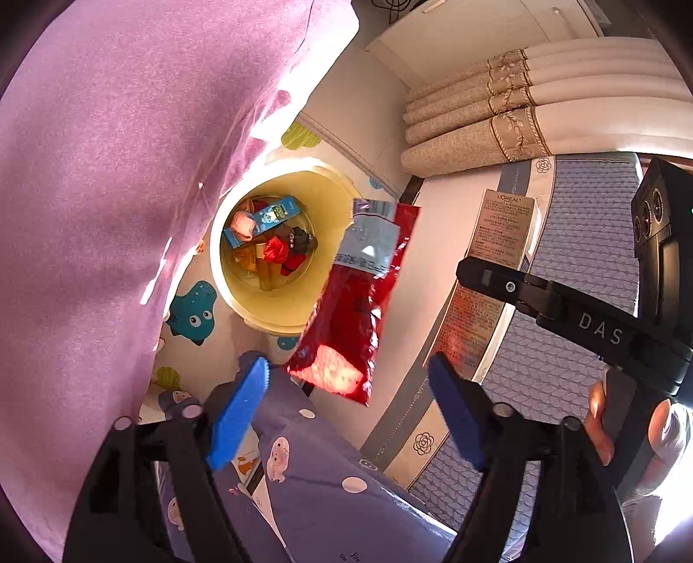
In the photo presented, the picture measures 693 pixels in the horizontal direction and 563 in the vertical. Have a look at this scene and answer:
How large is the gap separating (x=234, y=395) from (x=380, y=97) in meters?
0.933

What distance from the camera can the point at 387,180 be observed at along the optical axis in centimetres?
78.1

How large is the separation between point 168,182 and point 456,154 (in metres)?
0.640

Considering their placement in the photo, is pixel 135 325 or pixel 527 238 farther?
pixel 135 325

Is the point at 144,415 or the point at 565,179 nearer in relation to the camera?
the point at 565,179

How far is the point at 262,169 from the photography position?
35.5cm

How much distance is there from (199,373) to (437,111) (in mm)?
947

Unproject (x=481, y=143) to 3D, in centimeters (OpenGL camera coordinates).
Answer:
(30.3, 33.3, -48.5)

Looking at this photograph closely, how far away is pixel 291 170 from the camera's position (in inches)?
15.02

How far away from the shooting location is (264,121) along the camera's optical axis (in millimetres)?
198

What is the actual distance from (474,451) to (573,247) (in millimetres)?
421

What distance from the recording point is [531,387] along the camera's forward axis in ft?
0.931

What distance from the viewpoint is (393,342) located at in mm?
559

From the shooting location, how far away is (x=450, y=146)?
22.05 inches

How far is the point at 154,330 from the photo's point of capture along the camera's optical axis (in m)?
0.216

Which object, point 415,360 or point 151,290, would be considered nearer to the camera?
point 151,290

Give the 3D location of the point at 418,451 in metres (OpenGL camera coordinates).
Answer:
(0.114, -0.262, -0.365)
